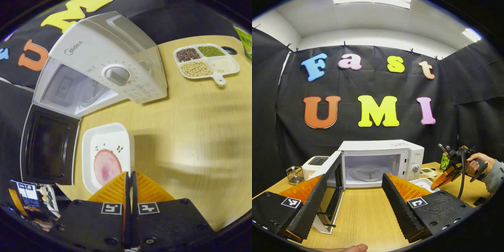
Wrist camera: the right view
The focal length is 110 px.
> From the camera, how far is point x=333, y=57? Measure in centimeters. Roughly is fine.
It's roughly 83 centimeters from the lens.
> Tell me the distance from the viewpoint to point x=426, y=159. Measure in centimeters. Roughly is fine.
Approximately 95 centimeters.
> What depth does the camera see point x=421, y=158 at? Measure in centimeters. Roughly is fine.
About 49 centimeters from the camera.
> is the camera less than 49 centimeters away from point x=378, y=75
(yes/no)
No.
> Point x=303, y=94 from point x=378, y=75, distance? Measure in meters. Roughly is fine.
Straight line: 0.69 meters.
